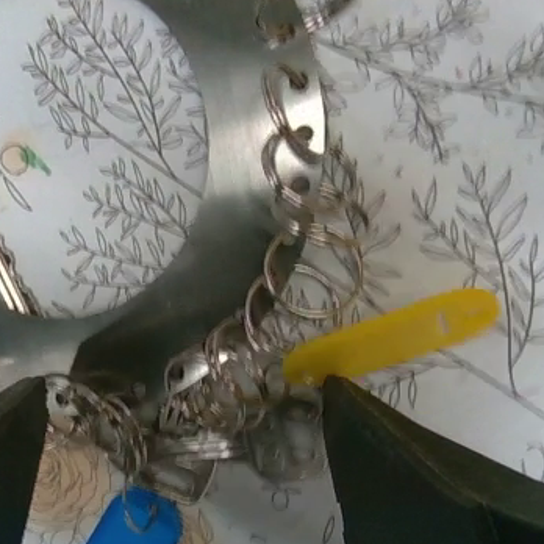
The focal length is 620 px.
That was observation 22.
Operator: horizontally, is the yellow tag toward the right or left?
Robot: Right
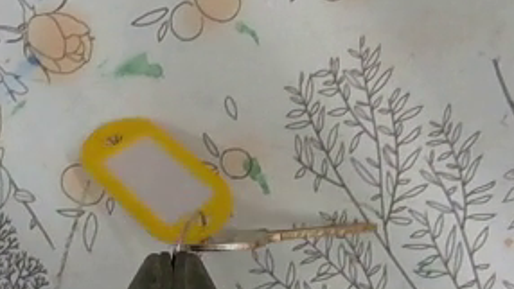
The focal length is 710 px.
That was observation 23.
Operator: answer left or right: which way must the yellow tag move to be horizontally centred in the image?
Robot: Right
